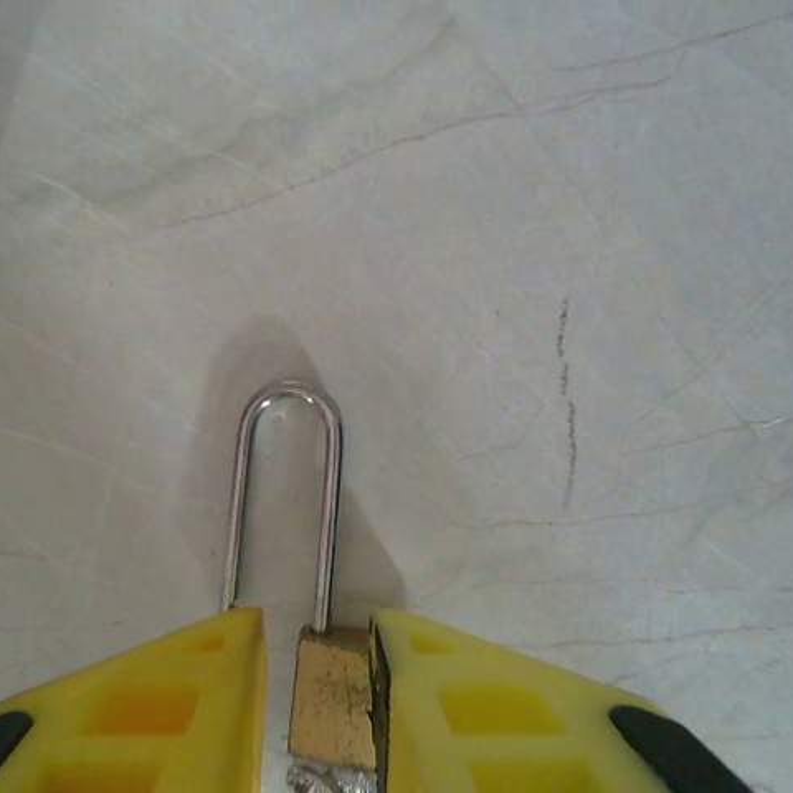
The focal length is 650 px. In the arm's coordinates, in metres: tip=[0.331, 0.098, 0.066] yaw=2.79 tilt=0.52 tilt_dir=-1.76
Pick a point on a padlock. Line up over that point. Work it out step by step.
Padlock: at (334, 696)
Going straight down, the gripper lands at: (336, 568)
Error right in the image ≈ -0.001 m
Error up in the image ≈ -0.025 m
Image right, in the arm's axes = (cos(yaw), sin(yaw)) = (cos(2.79), sin(2.79)) = (-0.939, 0.344)
Image up, in the arm's axes = (-sin(yaw), cos(yaw)) = (-0.344, -0.939)
Move = error right × image right + error up × image up = -0.001 × (-0.939, 0.344) + (-0.025) × (-0.344, -0.939) = (0.010, 0.023) m
New position = tip + move = (0.331, 0.098) + (0.010, 0.023) = (0.341, 0.121) m
Length of the move = √(0.010² + 0.023²) = 0.025 m
Lined up before moving (within 0.02 m)? 0.025 ≥ 0.02, so no
